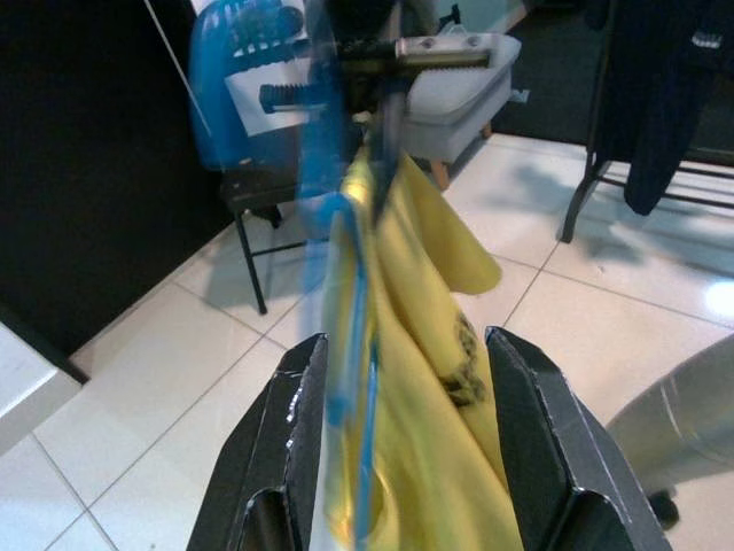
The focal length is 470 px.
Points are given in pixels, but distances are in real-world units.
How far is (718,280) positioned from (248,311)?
1100mm

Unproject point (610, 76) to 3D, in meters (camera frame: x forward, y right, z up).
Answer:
(0.909, 0.479, 0.390)

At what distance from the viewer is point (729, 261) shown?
3.399 feet

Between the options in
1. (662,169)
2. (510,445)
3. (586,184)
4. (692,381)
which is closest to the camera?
(510,445)

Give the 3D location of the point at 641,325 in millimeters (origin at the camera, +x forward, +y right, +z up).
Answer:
(967, 576, -111)

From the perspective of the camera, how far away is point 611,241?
114.7 centimetres

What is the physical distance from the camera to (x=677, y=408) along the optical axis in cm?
42.1

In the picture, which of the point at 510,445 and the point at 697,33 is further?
the point at 697,33

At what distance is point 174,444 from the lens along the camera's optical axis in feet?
3.177

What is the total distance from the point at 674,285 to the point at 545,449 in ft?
3.773

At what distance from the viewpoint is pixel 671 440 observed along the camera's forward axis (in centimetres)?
42.1

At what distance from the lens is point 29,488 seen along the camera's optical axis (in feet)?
3.132

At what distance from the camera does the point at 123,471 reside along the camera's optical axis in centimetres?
94.7

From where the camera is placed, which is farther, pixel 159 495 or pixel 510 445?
pixel 159 495

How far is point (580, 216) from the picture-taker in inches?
48.63

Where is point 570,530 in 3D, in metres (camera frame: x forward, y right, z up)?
(0.069, 0.031, -0.039)

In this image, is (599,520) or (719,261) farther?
(719,261)

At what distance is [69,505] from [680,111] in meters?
1.426

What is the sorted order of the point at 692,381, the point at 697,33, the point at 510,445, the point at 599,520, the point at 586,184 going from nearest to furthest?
the point at 599,520, the point at 510,445, the point at 692,381, the point at 697,33, the point at 586,184

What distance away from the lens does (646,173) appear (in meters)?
0.975

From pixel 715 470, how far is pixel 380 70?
46.4 centimetres

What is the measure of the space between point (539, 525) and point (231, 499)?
0.163ft

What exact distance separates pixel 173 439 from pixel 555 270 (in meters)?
0.951
